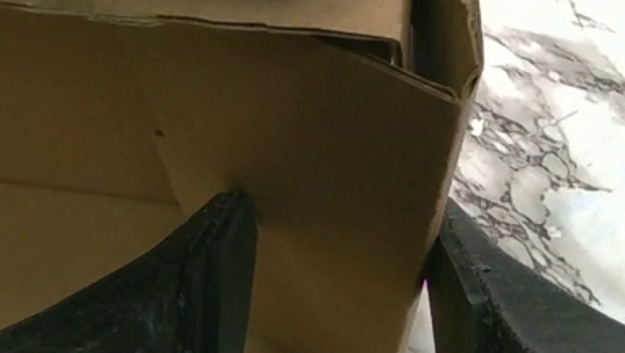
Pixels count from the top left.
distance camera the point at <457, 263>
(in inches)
4.1
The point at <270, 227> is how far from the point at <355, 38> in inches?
2.7
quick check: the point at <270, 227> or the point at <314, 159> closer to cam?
point at <314, 159>
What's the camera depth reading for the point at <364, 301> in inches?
6.1
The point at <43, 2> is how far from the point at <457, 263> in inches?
2.6
